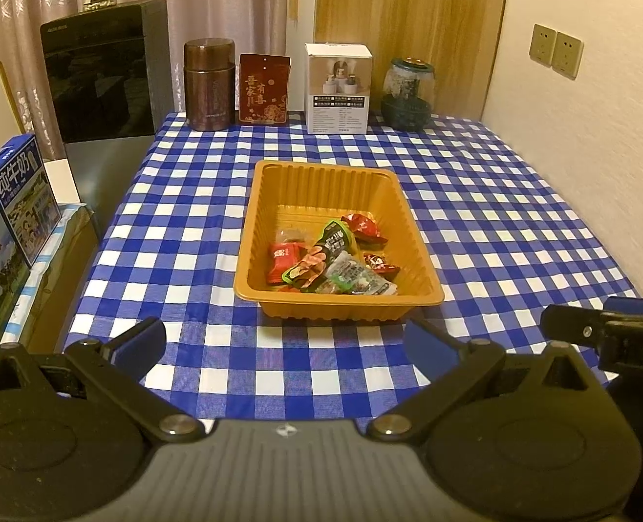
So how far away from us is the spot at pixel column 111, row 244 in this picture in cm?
About 44.5 cm from the camera.
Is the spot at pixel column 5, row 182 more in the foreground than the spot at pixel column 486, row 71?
Yep.
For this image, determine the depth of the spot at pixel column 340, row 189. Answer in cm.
Approximately 54.9 cm.
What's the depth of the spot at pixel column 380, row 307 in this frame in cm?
It's roughly 37.5 cm from the lens.
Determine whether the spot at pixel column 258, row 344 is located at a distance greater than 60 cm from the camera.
Nope.
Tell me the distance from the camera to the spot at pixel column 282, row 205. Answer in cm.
Estimated at 55.2 cm.
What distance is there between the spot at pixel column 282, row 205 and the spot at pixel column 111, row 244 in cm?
They're about 26.2 cm apart.
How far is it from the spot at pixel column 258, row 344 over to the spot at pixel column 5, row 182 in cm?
Approximately 73.2 cm.
